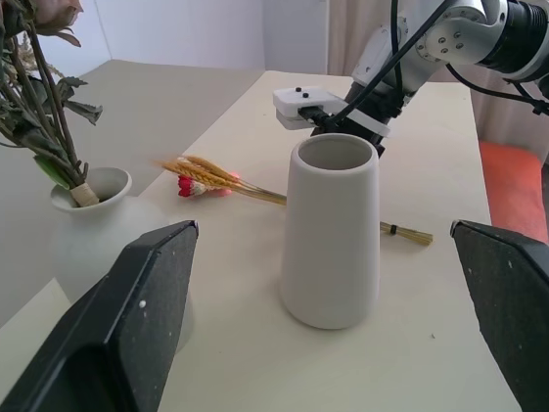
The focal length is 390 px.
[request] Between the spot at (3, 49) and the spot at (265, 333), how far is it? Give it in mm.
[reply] 240 mm.
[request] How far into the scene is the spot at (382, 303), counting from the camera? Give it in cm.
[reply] 31.3 cm.
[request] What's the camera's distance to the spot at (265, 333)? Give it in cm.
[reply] 30.1 cm.
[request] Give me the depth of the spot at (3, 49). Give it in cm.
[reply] 18.1 cm.
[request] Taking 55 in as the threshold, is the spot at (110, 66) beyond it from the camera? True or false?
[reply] False.
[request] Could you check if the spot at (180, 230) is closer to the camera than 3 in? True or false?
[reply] False.
